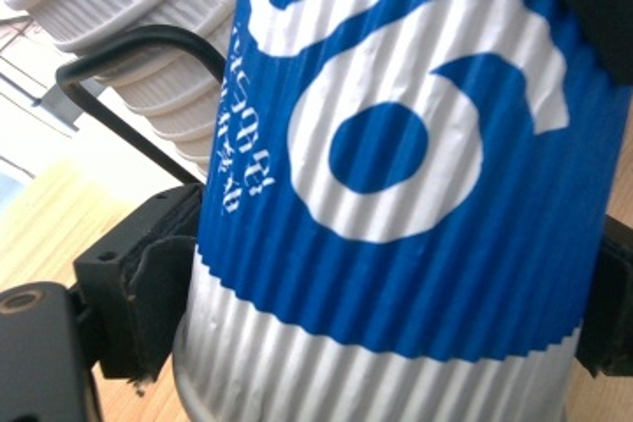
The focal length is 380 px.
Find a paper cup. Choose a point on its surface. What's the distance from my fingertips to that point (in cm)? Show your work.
Where the fingertips would meet: at (352, 194), depth ~ 10.8 cm
Paper cup: at (422, 118), depth ~ 4.0 cm
Ahead = object depth - fingertip depth = 4.0 - 10.8 = -6.8 cm
Right of the fingertips ~ 0.5 cm
Down from the fingertips ~ -0.5 cm
Straight-line distance = sqrt(ahead**2 + right**2 + down**2) = sqrt((-6.8)**2 + 0.5**2 + (-0.5)**2) = 6.8 cm
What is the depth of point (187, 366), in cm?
6.6
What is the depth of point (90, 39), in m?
0.115
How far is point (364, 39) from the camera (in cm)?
3.9
